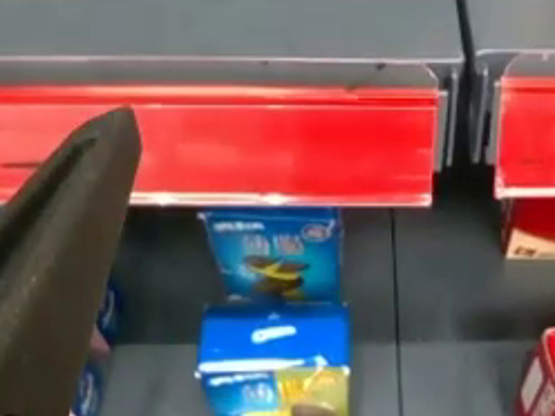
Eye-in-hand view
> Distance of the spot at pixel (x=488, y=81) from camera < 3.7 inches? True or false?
False
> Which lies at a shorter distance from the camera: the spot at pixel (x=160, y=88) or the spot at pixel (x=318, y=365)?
The spot at pixel (x=160, y=88)
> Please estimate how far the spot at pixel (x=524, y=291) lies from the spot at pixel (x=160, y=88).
Around 18.8 inches
